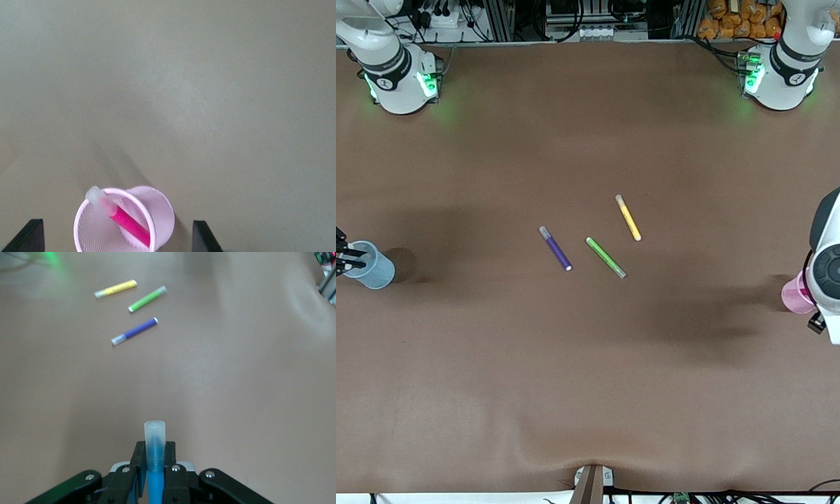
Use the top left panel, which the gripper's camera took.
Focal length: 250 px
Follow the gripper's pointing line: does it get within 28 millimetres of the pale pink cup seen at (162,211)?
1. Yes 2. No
2.
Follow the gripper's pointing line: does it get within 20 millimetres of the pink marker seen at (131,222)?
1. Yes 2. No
2.
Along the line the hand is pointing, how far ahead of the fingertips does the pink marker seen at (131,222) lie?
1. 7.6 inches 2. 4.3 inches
2.
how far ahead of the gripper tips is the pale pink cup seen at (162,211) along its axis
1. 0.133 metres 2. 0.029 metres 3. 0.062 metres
1.
